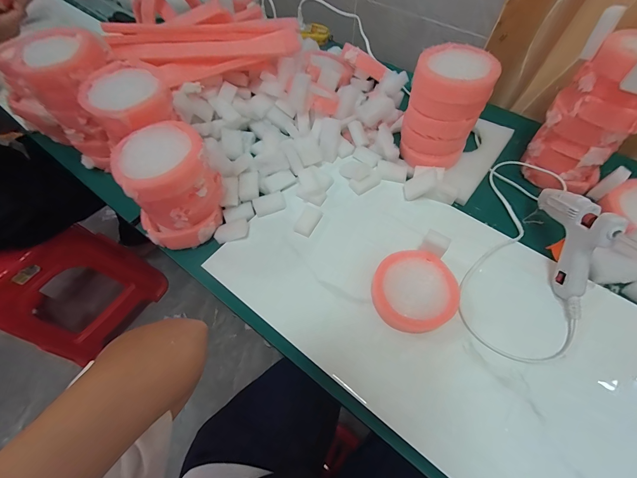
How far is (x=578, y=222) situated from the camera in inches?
13.37

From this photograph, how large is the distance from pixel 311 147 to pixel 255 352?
2.741ft

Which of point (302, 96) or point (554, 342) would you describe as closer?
point (554, 342)

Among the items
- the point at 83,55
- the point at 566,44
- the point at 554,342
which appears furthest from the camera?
the point at 566,44

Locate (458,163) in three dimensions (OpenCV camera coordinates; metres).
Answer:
(0.225, -0.122, 0.473)

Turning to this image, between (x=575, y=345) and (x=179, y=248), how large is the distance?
20.11 inches

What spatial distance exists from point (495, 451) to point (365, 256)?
9.87 inches

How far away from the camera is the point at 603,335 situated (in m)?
0.34

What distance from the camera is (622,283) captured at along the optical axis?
375mm

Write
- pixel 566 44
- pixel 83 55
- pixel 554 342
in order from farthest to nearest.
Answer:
pixel 566 44, pixel 83 55, pixel 554 342

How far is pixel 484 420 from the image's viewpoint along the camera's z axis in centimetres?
31.6

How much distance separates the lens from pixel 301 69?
1.743 ft

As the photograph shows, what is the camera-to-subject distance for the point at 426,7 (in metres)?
0.66

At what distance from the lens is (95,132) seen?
1.416 feet

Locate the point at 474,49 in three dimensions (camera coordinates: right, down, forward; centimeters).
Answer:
(20.7, -25.1, 39.0)

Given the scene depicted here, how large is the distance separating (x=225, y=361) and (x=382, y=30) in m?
1.09

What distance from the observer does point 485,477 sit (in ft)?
0.97

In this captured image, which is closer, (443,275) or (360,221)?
(443,275)

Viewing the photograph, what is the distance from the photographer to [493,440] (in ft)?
1.01

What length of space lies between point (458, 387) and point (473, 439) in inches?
1.96

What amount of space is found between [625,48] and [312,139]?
377 mm

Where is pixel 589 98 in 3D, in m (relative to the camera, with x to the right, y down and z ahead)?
(0.335, -0.174, 0.363)

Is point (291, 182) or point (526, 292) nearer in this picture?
point (526, 292)
